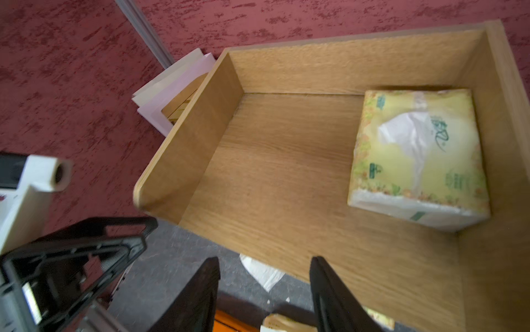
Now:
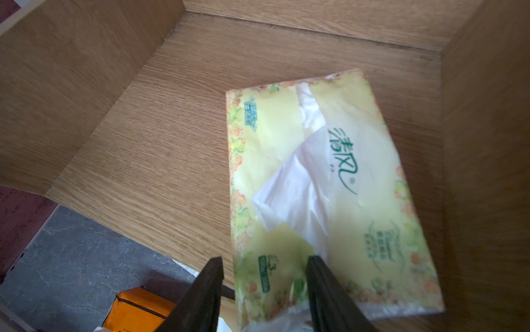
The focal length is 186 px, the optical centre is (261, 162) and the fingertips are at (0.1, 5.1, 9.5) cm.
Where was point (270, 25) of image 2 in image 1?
[305, 94]
